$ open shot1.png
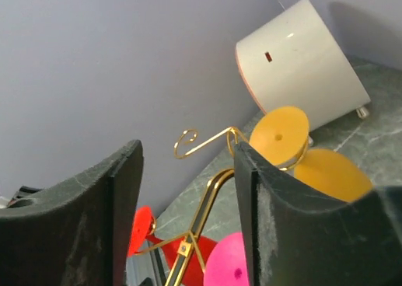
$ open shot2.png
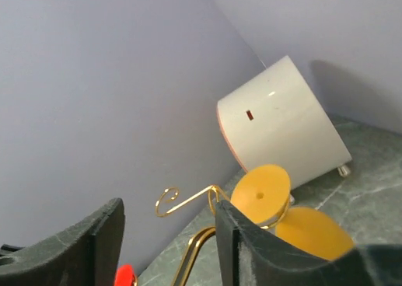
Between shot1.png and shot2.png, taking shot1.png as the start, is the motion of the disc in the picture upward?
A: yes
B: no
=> B
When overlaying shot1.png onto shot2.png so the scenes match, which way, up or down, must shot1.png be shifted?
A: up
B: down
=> B
